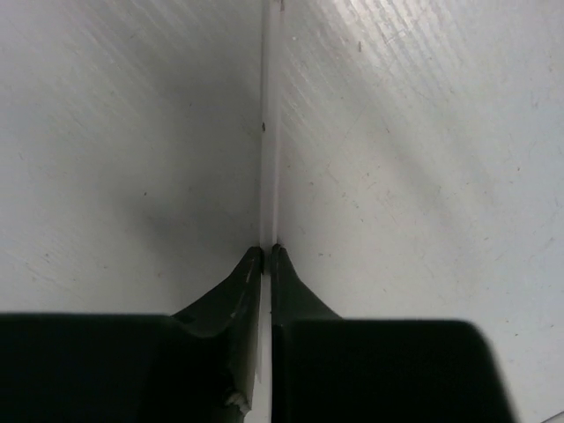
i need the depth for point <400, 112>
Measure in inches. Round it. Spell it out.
Five inches.
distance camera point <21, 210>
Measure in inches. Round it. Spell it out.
Five inches.
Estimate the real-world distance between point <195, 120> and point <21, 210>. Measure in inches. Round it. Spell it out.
Three inches.
